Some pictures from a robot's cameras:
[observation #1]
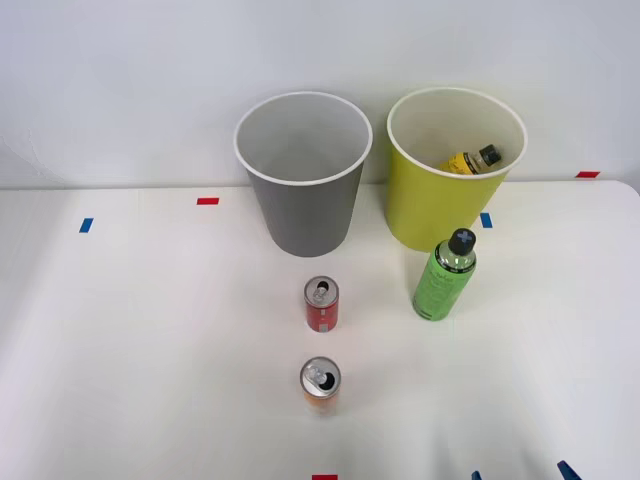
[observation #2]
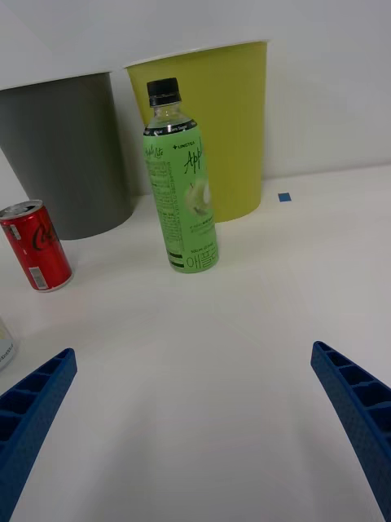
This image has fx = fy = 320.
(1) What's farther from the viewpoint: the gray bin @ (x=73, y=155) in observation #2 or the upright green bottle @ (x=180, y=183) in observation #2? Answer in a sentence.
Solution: Between the upright green bottle @ (x=180, y=183) in observation #2 and the gray bin @ (x=73, y=155) in observation #2, the one that lies farther from the camera is the gray bin.
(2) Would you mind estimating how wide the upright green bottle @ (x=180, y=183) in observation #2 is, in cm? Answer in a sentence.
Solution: In reality, the upright green bottle @ (x=180, y=183) in observation #2 is 6.2 centimeters wide.
